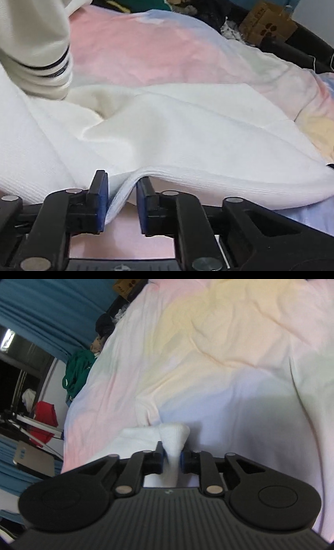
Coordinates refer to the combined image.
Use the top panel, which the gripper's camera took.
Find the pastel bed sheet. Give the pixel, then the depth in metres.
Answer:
(159,44), 0.566 metres

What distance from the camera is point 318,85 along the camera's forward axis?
938 millimetres

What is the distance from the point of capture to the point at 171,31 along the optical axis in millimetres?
619

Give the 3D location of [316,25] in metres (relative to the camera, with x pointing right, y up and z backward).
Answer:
(1.182, 0.800, -1.941)

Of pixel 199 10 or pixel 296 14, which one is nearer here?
pixel 199 10

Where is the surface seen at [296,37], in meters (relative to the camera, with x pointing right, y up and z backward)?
(0.974, 0.685, -1.931)

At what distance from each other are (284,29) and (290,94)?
4.613 ft

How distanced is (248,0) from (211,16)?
0.72 meters

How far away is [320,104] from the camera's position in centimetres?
79.2

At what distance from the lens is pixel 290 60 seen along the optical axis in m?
1.43

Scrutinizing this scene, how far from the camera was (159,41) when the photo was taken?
0.58 meters

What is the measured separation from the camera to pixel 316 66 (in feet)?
5.01

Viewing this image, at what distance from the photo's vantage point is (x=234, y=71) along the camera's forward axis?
25.19 inches

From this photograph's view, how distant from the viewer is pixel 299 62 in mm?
1459

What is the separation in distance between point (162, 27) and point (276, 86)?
0.35 meters

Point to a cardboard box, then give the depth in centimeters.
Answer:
[269,25], 187.2 centimeters

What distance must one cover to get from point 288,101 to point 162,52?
1.235ft
